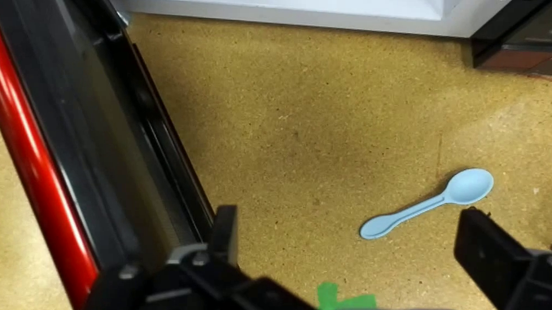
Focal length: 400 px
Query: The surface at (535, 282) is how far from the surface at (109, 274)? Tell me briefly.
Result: ~10.8 centimetres
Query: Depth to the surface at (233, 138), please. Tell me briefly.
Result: That's 41.4 centimetres.
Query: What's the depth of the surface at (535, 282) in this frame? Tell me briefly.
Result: It's roughly 9.8 centimetres from the lens.
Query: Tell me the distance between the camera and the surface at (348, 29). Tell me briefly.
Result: I'd say 43.7 centimetres.
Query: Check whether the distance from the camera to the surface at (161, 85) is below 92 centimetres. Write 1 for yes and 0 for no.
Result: 1
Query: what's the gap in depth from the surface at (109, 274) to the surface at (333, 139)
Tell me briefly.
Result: Around 31.2 centimetres, I think.
